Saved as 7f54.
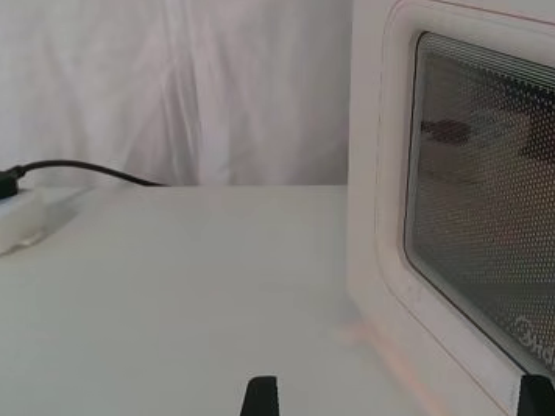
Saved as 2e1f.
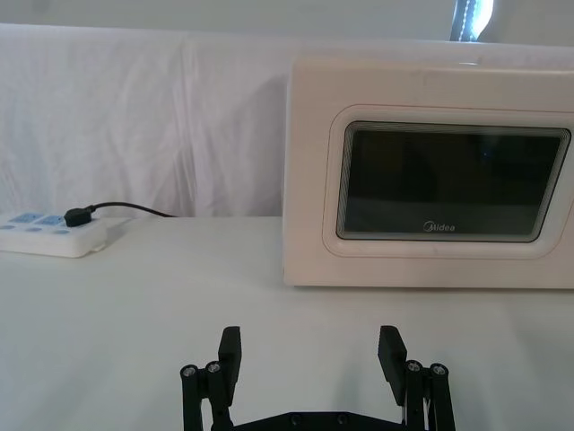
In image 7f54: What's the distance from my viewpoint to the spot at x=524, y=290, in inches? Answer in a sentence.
Seen from the camera, the spot at x=524, y=290 lies at a depth of 9.5 in.
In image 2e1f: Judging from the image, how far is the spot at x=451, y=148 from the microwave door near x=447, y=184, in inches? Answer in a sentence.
As the crow flies, the spot at x=451, y=148 to the microwave door near x=447, y=184 is 1.5 in.
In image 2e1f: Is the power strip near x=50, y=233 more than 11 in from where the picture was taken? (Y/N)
Y
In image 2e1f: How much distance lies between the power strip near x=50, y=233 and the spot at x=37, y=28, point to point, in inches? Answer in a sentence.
The segment joining the power strip near x=50, y=233 and the spot at x=37, y=28 has a length of 13.7 in.
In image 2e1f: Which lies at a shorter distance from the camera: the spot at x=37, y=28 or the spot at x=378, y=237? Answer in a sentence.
Of the spot at x=37, y=28 and the spot at x=378, y=237, the shallower in depth is the spot at x=378, y=237.
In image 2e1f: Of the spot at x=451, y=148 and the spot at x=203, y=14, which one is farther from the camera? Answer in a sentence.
For the spot at x=203, y=14 versus the spot at x=451, y=148, the deeper object is the spot at x=203, y=14.
